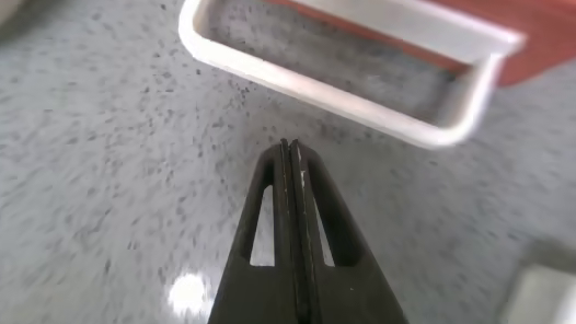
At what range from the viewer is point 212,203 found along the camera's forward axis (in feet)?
0.678

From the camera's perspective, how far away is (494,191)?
210 millimetres

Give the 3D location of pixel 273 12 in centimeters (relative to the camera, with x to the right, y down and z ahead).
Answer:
(-0.9, -9.1, 21.7)

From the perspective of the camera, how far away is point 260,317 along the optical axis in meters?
0.070

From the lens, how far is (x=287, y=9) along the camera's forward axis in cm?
21.8

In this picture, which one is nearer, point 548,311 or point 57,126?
point 548,311

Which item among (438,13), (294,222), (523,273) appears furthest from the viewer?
(523,273)

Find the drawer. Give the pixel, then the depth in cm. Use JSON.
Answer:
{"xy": [526, 19], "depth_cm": 15.0}

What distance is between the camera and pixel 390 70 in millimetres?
215

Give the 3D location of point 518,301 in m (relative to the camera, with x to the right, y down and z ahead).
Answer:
(0.123, 0.075, 0.197)

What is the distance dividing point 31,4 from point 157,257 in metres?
0.180

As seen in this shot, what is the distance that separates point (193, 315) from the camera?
0.659 feet

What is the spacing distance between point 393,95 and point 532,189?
9.4 cm

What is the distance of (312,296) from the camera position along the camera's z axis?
74 mm

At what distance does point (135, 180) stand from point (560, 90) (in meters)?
0.253

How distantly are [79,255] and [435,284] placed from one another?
0.684 ft

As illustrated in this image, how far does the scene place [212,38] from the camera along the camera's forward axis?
215 millimetres
